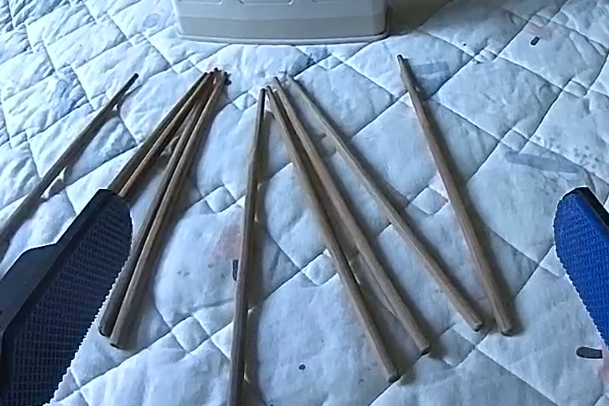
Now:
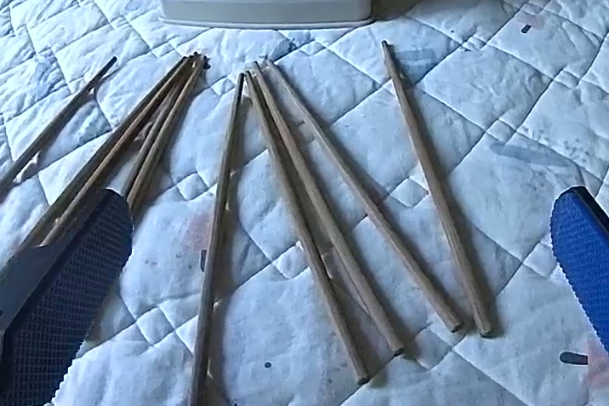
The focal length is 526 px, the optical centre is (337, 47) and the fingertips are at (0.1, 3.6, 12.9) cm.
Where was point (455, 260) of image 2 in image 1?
[475, 263]
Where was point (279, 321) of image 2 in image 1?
[310, 324]
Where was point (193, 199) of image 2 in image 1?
[222, 211]
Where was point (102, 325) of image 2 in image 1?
[138, 334]
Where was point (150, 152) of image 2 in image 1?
[178, 166]
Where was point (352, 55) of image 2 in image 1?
[369, 69]
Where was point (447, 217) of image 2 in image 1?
[466, 222]
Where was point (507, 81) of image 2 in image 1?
[518, 91]
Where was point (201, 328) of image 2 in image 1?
[236, 334]
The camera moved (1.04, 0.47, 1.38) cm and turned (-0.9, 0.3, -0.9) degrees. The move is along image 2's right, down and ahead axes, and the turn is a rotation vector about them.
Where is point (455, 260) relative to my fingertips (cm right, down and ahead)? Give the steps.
In image 1: (475, 263)
Lens distortion: too large to triangulate
Depth ≈ 23.7 cm
Right of the camera ≈ 5.7 cm
Down from the camera ≈ 10.4 cm
From the fingertips = (right, down, depth) - fingertips = (5.7, 10.4, 23.7) - (0.1, 3.6, 12.9) = (5.6, 6.8, 10.8) cm
If I closed now, would that point be between the fingertips? no
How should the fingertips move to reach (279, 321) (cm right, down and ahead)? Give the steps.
In image 1: (310, 324)
Lens distortion: too large to triangulate
Depth ≈ 21.5 cm
Right of the camera ≈ -2.6 cm
Down from the camera ≈ 12.4 cm
From the fingertips = (right, down, depth) - fingertips = (-2.6, 12.4, 21.5) - (0.1, 3.6, 12.9) = (-2.7, 8.8, 8.6) cm
If I closed now, would that point be between the fingertips? no
